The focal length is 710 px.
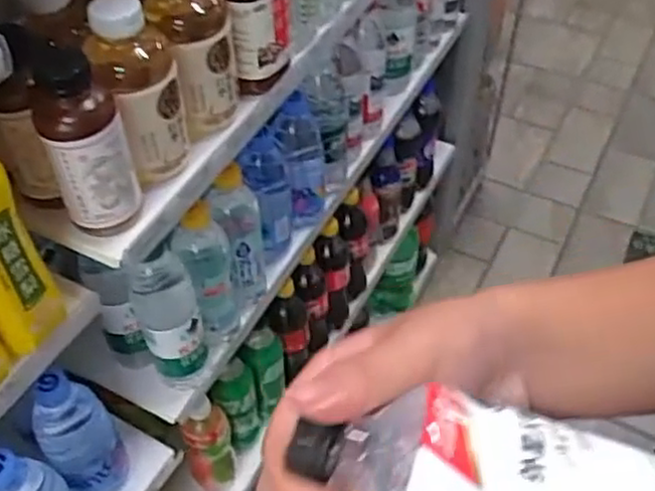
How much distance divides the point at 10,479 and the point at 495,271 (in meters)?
1.47

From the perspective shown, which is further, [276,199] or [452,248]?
[452,248]

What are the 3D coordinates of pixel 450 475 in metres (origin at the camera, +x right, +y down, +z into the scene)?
(0.041, 0.077, 0.242)

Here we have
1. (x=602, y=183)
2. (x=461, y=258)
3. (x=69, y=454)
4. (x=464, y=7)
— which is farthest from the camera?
(x=602, y=183)

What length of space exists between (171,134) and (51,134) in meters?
0.11

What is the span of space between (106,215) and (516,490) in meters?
0.41

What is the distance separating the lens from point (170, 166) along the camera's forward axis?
1.999ft

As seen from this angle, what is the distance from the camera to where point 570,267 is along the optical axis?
6.318 feet

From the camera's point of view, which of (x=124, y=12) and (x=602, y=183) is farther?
(x=602, y=183)

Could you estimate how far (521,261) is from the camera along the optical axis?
6.292ft

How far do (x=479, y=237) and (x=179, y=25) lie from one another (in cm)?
146.9

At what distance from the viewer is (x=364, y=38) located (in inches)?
40.18

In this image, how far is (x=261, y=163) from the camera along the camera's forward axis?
84.0 centimetres

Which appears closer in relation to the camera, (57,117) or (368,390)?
(368,390)

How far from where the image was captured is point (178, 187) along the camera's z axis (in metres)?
0.60

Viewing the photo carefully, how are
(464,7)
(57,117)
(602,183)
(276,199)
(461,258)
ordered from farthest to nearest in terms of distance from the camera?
(602,183) > (461,258) > (464,7) > (276,199) > (57,117)

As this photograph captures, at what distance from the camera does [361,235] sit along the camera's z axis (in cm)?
115.5

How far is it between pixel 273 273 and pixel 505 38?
3.625 feet

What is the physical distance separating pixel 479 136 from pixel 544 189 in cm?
33.7

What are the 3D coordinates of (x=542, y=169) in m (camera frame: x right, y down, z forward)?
(0.638, -0.227, 2.142)

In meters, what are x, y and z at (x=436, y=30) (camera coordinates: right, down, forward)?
(0.189, -0.375, 1.243)

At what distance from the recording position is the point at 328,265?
1067 millimetres

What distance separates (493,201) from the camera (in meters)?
2.03
